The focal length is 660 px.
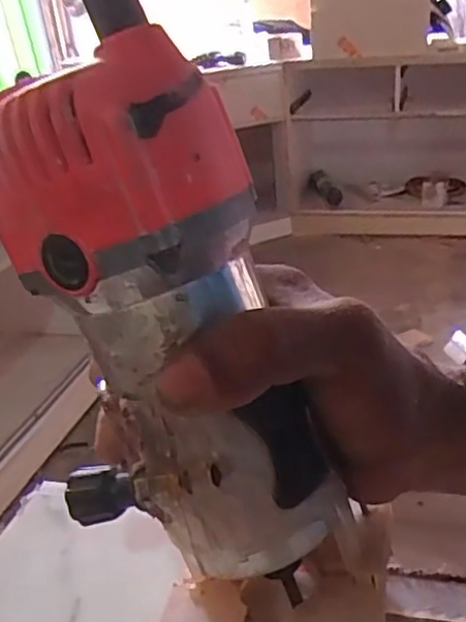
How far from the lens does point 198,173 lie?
0.198 metres

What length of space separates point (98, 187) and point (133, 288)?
0.097 feet

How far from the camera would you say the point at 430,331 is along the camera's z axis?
7.960 ft

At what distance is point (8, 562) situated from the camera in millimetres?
313

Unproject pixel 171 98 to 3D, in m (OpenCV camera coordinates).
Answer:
(-0.016, -0.057, 0.193)

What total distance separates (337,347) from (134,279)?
64 mm

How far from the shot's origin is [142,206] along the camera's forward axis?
191 mm

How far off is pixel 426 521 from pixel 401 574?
1.57 inches

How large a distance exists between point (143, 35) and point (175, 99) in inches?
0.80

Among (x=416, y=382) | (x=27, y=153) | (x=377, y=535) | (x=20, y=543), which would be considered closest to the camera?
(x=27, y=153)

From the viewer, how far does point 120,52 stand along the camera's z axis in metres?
0.197

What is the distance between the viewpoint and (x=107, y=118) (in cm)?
18.7

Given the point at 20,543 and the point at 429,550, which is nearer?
the point at 429,550

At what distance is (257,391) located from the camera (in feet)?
0.652

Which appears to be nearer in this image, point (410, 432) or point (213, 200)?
point (213, 200)

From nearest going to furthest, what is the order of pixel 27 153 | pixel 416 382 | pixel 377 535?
pixel 27 153 → pixel 416 382 → pixel 377 535

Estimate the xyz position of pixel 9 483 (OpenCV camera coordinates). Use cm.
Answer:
(-55.4, 43.0, 165.0)

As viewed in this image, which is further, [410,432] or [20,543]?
[20,543]

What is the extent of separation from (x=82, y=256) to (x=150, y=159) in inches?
1.31

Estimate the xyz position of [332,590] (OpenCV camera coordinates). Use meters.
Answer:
(0.039, 0.110, 0.248)

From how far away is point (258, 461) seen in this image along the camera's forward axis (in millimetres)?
216

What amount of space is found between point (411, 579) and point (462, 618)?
0.091 feet

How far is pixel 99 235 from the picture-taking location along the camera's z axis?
7.56 inches
